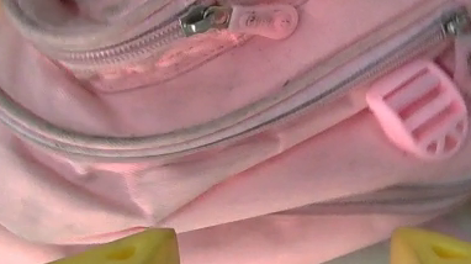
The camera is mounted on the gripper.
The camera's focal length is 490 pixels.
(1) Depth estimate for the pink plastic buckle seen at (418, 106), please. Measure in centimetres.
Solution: 18.2
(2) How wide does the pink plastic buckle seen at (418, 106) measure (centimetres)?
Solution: 3.2
